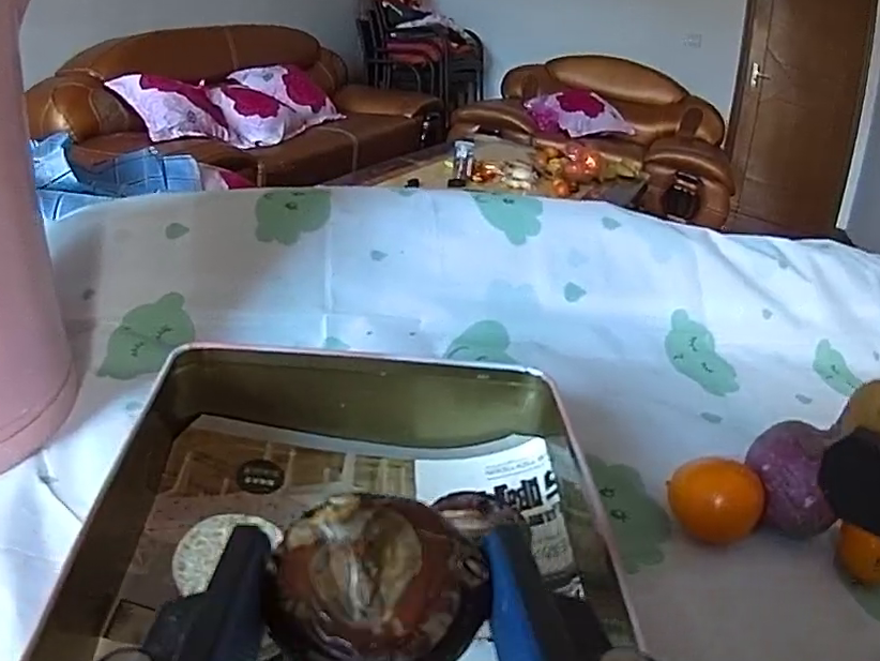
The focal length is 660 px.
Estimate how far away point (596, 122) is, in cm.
312.3
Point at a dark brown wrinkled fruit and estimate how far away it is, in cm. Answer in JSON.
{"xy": [374, 594], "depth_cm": 10.1}
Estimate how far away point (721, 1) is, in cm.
318.4
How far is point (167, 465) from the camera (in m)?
0.25
